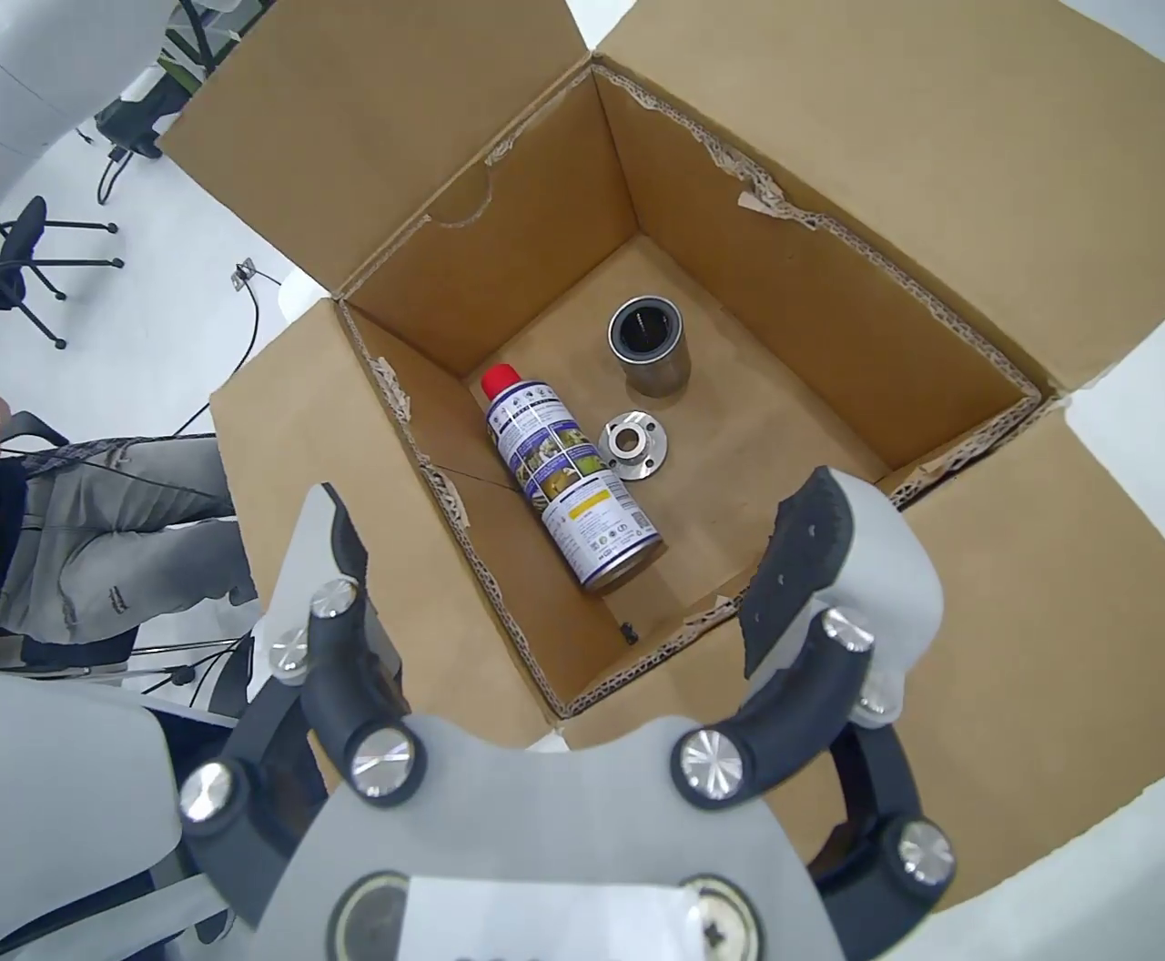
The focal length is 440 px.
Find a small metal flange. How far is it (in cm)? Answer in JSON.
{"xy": [633, 441], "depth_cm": 36.1}
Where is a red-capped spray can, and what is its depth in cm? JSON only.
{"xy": [569, 483], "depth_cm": 30.4}
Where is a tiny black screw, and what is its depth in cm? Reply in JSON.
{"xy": [626, 629], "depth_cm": 32.5}
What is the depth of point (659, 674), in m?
0.178
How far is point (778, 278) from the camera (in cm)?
25.4
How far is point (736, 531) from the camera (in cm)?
32.1
